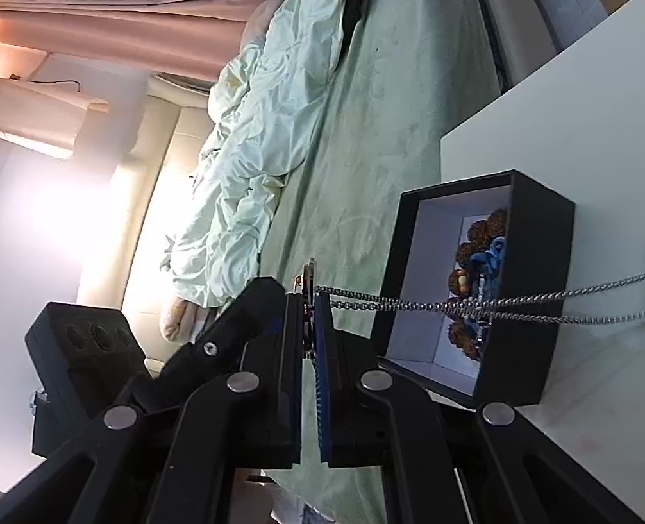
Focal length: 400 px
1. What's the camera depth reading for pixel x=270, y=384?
9 centimeters
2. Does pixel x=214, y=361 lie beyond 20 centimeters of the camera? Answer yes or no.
No
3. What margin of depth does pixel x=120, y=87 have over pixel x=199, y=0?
65 centimeters
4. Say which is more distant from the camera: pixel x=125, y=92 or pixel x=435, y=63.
Pixel x=125, y=92
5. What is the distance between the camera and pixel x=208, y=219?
134 centimeters
